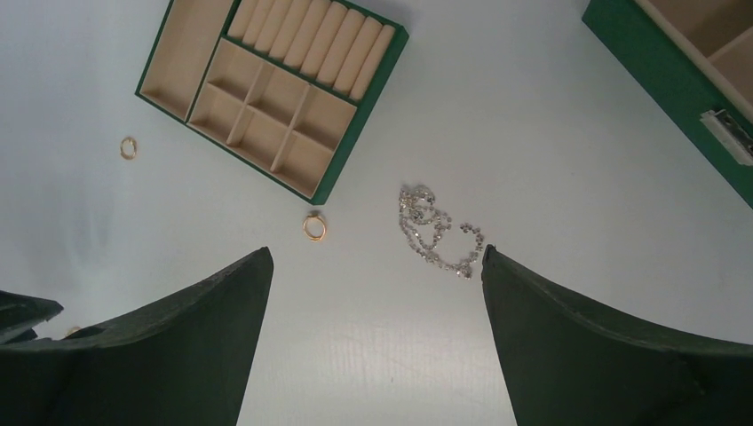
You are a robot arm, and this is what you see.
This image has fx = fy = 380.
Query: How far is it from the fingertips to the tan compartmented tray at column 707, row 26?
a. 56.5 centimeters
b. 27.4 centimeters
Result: b
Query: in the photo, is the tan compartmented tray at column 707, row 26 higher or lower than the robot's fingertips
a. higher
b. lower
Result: a
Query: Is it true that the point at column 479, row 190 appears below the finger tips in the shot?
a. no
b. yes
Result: a
